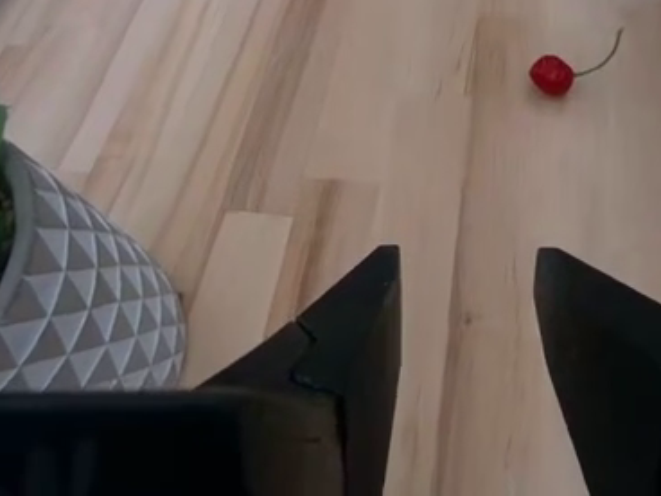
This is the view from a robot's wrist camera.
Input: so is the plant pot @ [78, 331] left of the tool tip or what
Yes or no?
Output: Yes.
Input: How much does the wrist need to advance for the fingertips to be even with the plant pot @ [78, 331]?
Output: It's 0.08 metres.
